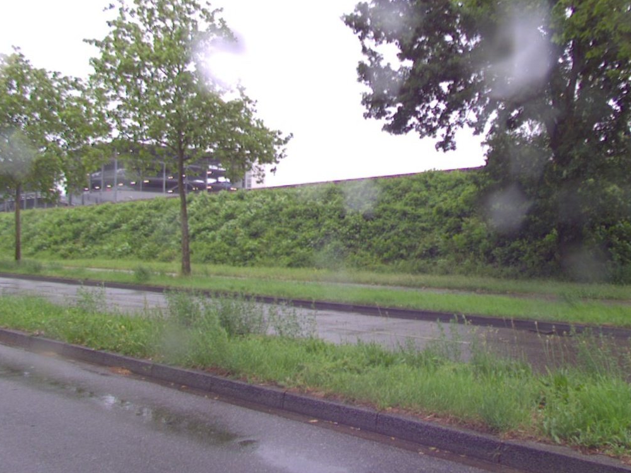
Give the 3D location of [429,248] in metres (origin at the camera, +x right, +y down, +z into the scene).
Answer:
(5.49, 0.58, 30.08)

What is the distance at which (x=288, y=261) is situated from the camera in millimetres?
34637

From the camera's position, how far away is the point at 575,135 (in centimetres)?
2072

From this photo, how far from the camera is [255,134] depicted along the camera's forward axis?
78.8ft

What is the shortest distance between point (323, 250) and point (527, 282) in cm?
1415

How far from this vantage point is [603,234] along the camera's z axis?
2600 cm

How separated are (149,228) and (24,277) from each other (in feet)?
74.2

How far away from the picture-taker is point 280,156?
25650 millimetres

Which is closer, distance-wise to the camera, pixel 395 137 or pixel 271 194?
pixel 395 137

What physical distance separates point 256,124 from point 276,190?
83.2ft

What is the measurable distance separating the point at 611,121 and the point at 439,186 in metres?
16.1

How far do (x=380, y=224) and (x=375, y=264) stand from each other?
433 centimetres

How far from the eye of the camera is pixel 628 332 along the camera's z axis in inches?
430

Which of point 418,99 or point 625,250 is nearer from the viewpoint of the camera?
point 418,99

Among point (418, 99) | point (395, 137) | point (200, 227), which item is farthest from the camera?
point (200, 227)

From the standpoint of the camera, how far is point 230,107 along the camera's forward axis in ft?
69.4

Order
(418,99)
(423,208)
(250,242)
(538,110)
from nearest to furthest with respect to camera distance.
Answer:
1. (538,110)
2. (418,99)
3. (423,208)
4. (250,242)

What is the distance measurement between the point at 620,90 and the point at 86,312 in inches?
705

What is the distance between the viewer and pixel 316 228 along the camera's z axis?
38740 millimetres

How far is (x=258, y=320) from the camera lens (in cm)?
825

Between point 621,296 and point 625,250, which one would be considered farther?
point 625,250

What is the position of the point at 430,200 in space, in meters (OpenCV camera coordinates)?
(6.43, -1.97, 34.71)

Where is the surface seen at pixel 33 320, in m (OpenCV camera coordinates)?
(-4.17, 1.21, 9.53)
